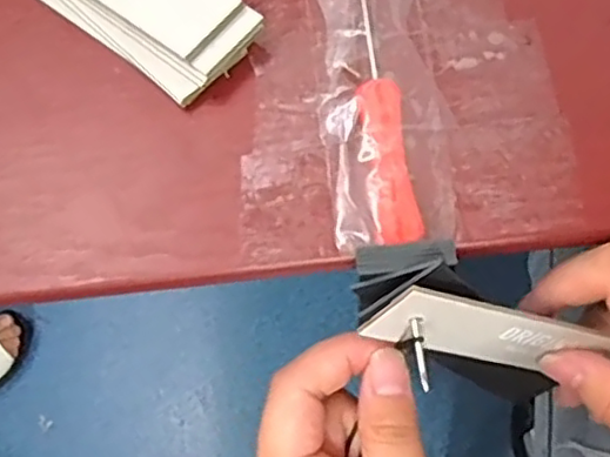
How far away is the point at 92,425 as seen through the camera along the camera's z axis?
1.021m

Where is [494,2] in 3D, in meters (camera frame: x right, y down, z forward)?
(0.073, -0.087, 0.272)

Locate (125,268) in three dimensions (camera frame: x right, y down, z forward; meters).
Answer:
(-0.060, 0.013, 0.248)

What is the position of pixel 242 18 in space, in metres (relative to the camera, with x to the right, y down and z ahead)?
(-0.023, -0.078, 0.269)

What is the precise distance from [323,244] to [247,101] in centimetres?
6.5

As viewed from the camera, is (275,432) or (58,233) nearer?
(275,432)

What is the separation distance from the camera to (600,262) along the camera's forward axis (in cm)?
23.2

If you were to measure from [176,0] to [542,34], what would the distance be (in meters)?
0.137

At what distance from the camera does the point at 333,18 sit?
0.910ft

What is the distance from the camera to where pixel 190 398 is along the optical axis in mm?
1025

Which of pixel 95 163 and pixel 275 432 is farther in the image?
pixel 95 163

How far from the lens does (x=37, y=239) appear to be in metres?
0.256

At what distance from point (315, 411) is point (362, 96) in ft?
0.364

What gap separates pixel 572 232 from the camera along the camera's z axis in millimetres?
235

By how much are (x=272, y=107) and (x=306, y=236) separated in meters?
0.054

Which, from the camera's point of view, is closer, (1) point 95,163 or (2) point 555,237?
(2) point 555,237

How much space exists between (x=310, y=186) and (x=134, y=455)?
851 millimetres

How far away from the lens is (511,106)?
255 mm

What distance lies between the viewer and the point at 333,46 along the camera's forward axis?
0.894ft

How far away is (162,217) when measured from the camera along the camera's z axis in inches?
9.99

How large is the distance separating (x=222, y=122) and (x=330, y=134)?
41mm
